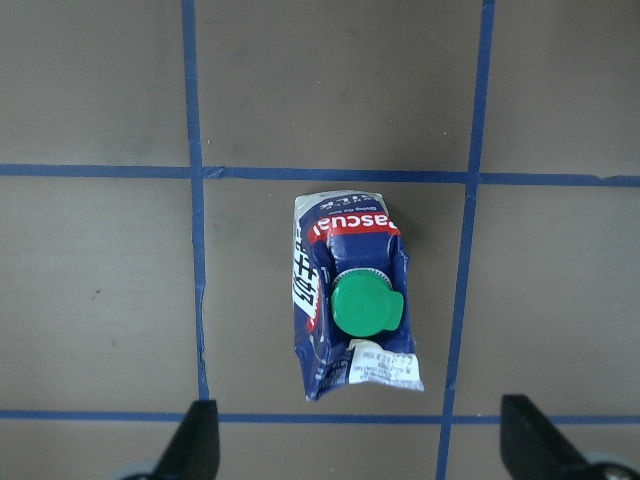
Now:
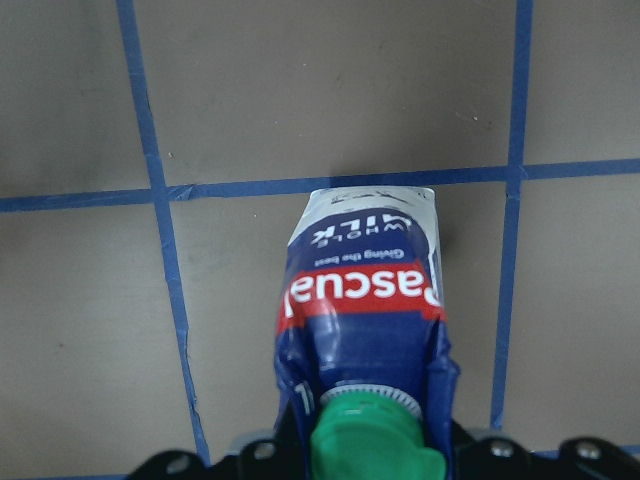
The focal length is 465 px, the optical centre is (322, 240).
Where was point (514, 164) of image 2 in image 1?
[472, 171]
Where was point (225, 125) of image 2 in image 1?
[253, 122]
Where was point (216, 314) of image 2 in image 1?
[229, 274]
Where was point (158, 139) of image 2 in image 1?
[201, 129]
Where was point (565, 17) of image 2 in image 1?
[514, 64]
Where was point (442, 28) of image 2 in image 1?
[423, 64]
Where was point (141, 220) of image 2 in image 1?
[179, 191]
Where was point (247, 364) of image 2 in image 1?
[250, 319]
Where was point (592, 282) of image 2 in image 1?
[531, 271]
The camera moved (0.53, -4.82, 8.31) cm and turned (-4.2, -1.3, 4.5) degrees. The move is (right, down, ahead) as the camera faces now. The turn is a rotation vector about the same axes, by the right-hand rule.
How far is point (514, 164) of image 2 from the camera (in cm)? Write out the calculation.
Match in image 1: (472, 171)
Lens distortion: small
Corrected for the turn = (472, 171) rotated by (4.2, 1.3, -4.5) degrees = (479, 123)
Parallax in y = 123 - 164 = -41 px
Pixels from centre = 123 - 240 = -117 px
Depth = (focal length * move down - pixels from centre * move ahead) / parallax = (465 * (-4.82) - (-117) * 8.31) / (-41) = (-2241.3 - (-972.27)) / (-41) = -1269.03 / (-41) = 31.0 cm
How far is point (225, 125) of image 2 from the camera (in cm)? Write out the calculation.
Match in image 1: (253, 122)
Lens distortion: small
Corrected for the turn = (253, 122) rotated by (4.2, 1.3, -4.5) degrees = (252, 91)
Parallax in y = 91 - 125 = -34 px
Pixels from centre = 91 - 240 = -149 px
Depth = (focal length * move down - pixels from centre * move ahead) / parallax = (465 * (-4.82) - (-149) * 8.31) / (-34) = (-2241.3 - (-1238.19)) / (-34) = -1003.11 / (-34) = 29.5 cm
